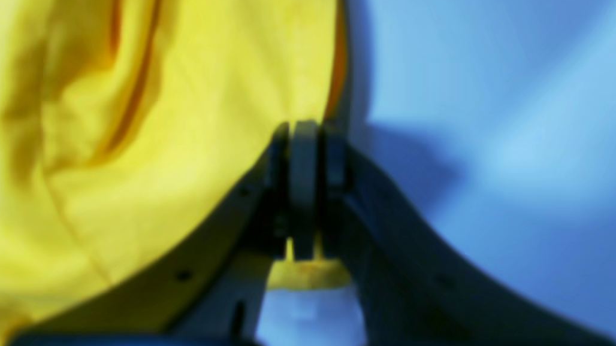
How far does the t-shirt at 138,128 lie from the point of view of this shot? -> 135 mm.
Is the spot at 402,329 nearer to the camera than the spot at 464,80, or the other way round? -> The spot at 402,329.
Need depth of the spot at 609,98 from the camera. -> 113 mm.
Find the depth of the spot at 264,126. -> 123 mm.
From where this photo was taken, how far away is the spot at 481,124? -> 121 mm.
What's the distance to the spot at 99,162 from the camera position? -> 137 mm.
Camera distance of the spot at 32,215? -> 138 mm.
